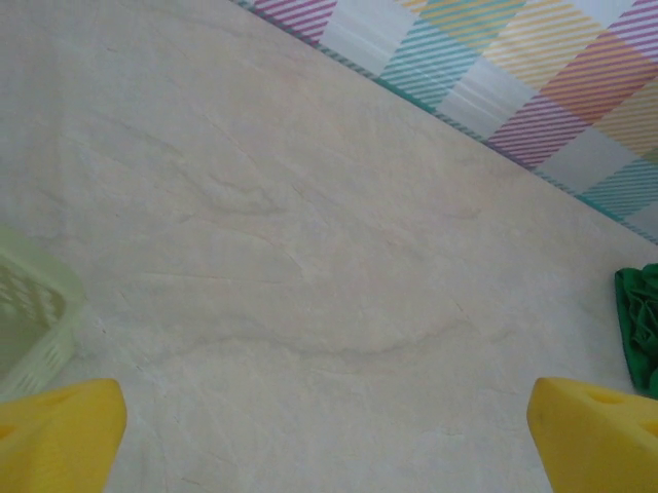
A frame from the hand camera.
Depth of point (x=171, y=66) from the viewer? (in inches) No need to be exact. Around 15in.
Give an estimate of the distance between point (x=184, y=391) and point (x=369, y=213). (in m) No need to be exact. Somewhere around 0.23m.
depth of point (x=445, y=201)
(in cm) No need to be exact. It's 44cm away.
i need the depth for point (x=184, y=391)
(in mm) Estimated at 253mm.
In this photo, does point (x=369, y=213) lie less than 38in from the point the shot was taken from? yes
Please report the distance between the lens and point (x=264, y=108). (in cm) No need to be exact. That's 39cm.
